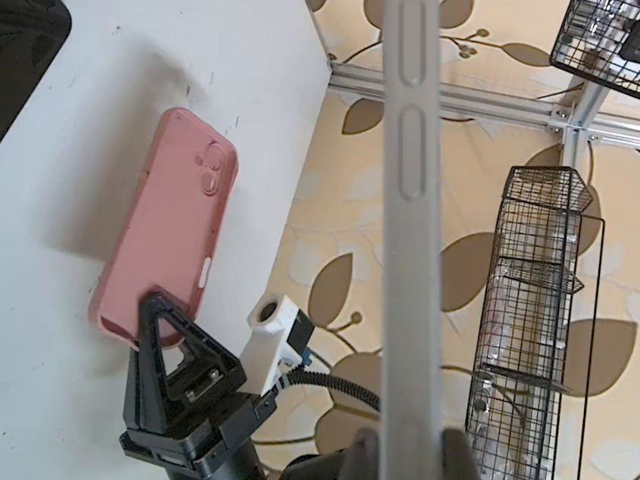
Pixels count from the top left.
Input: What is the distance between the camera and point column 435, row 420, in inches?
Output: About 3 inches.
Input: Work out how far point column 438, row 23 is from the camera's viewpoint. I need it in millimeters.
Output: It's 64 millimeters away.
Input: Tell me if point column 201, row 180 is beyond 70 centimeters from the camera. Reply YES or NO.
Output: NO
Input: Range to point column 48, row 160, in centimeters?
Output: Looks like 35 centimeters.
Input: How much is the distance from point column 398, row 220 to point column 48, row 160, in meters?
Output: Close to 0.34 meters.
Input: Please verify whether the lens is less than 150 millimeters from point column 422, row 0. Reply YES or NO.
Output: YES
